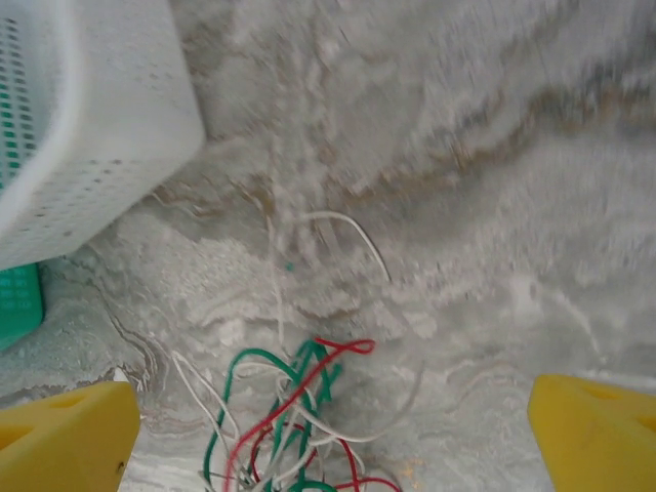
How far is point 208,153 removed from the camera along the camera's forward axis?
10.60 inches

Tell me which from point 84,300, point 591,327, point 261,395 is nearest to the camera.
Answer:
point 591,327

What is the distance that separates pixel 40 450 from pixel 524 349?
0.161 metres

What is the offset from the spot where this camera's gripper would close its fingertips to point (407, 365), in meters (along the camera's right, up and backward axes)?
(0.036, -0.021, -0.097)

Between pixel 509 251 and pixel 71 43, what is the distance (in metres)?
0.199

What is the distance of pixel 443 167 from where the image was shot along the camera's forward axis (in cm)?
18.4

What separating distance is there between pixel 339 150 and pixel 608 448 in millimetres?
175

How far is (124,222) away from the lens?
0.320 m

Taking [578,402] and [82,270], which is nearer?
[578,402]

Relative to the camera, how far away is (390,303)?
0.644 feet

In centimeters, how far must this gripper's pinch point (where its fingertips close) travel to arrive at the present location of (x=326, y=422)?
13.3

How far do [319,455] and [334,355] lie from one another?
0.183ft

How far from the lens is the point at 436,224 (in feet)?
0.608

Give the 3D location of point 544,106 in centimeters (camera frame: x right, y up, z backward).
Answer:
(8.8, 5.8, -16.3)

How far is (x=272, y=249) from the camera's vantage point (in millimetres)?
237

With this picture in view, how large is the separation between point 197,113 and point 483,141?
0.590ft

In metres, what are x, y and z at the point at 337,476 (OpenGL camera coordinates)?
(0.004, -0.120, -0.208)

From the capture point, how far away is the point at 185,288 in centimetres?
27.7

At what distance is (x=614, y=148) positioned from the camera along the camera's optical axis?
0.150 metres

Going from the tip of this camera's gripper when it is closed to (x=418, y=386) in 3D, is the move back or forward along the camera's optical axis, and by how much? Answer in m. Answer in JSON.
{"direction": "forward", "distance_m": 0.094}

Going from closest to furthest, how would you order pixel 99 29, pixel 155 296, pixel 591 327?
pixel 591 327 → pixel 99 29 → pixel 155 296

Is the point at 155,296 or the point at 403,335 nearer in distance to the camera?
the point at 403,335

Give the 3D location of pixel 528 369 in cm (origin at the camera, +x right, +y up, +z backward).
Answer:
(8.1, -5.0, -16.3)

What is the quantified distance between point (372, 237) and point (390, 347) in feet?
0.181

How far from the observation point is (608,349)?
0.487 ft

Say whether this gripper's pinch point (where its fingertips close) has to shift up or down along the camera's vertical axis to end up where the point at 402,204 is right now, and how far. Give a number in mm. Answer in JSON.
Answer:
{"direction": "up", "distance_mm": 56}
